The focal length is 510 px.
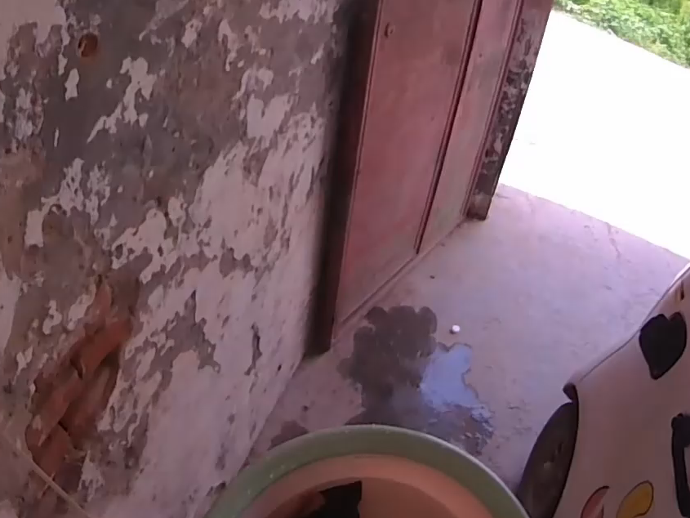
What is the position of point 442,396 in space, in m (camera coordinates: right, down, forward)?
(0.334, 0.459, 1.642)

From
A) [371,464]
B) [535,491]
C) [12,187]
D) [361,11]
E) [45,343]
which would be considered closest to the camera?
[12,187]

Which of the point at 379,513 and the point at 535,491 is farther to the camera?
the point at 535,491

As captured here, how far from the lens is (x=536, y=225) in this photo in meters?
2.279

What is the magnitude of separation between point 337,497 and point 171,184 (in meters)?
0.446

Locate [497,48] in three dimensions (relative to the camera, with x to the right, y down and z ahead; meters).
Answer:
(0.531, -0.744, 1.600)

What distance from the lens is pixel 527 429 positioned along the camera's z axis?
1.540 meters

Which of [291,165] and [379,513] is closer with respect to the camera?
[379,513]

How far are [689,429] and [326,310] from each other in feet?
3.645

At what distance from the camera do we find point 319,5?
846 mm

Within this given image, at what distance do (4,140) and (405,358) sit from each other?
1.522 meters

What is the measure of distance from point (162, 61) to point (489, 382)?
1.498 meters

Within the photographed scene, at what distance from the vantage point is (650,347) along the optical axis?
2.747ft

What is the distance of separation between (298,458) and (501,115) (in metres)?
1.769

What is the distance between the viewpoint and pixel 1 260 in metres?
0.380

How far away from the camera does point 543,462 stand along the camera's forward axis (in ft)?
4.200

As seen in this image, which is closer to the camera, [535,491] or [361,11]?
[361,11]

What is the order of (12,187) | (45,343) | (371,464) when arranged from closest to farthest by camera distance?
(12,187) → (45,343) → (371,464)

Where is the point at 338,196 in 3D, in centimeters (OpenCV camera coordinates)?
(-1.7, -15.9, 128.6)

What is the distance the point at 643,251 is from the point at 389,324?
151.4 cm

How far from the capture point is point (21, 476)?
0.458 meters

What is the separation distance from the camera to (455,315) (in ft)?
6.170

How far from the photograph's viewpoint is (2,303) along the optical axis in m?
0.393
